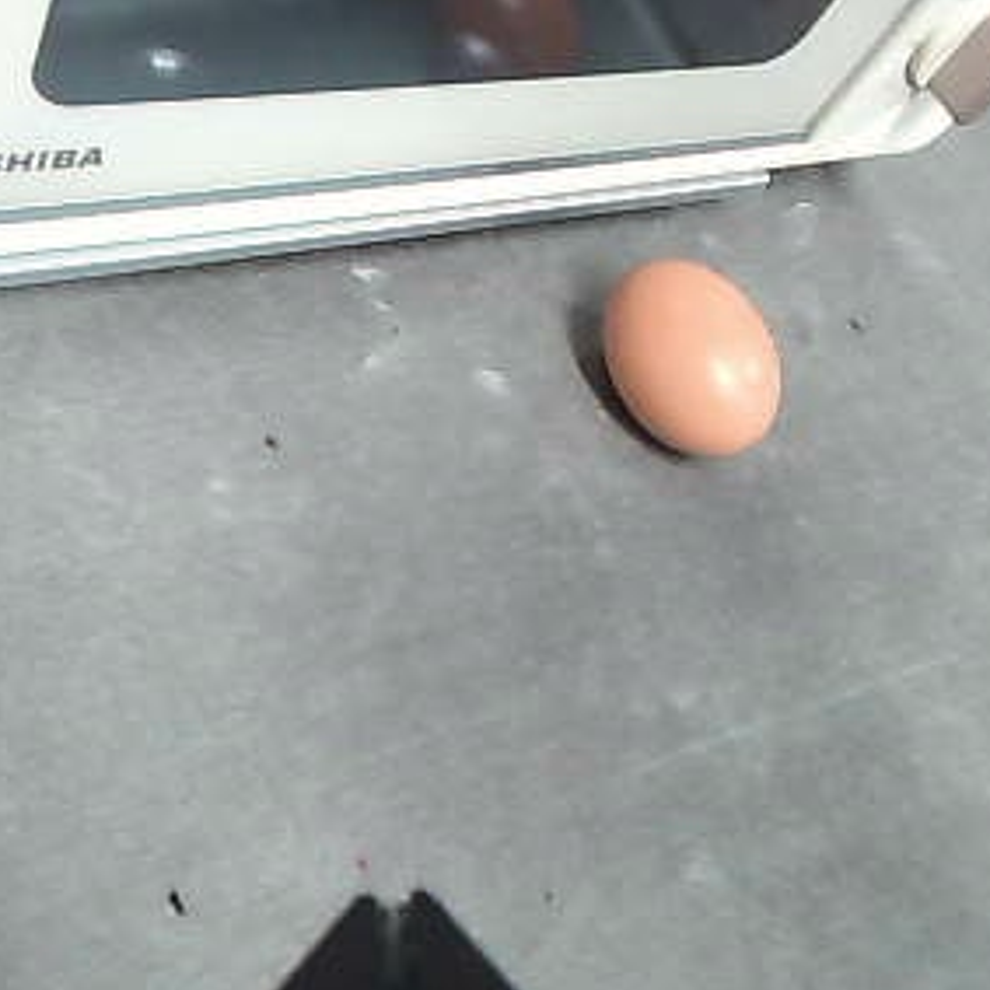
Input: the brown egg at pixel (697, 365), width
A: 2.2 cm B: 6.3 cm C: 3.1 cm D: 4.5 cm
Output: D
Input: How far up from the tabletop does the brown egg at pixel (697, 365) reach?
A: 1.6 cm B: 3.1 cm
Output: B
